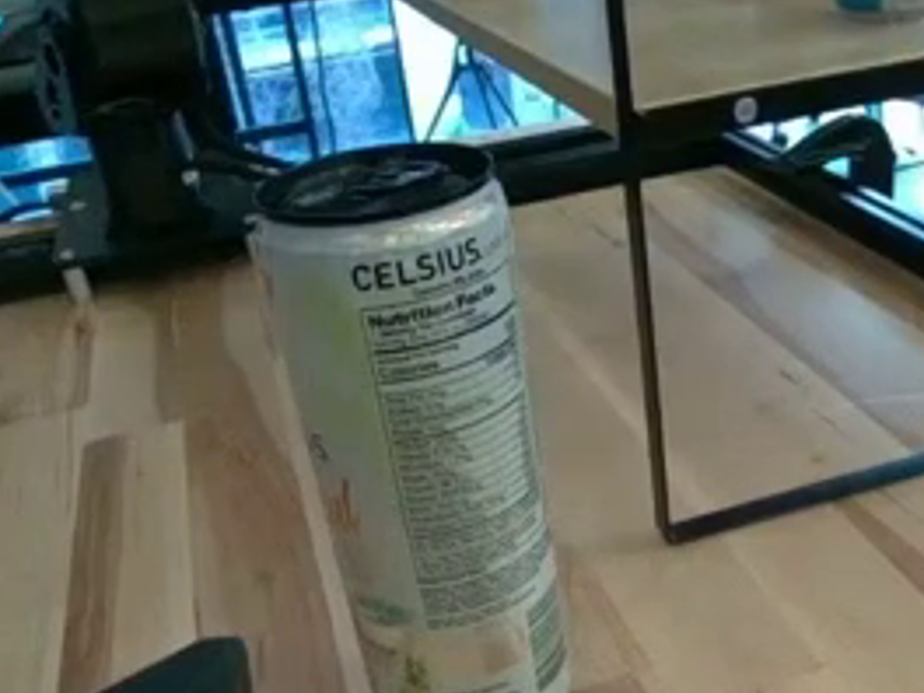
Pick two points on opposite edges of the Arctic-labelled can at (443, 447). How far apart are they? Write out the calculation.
Physical span ≈ 5.3 cm
Edge pixels: (317, 481), (534, 424)
Span in the image = √((534 − 317)² + (481 − 424)²) = 224 px
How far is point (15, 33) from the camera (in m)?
1.084
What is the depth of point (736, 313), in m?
0.554
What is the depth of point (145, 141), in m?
0.658
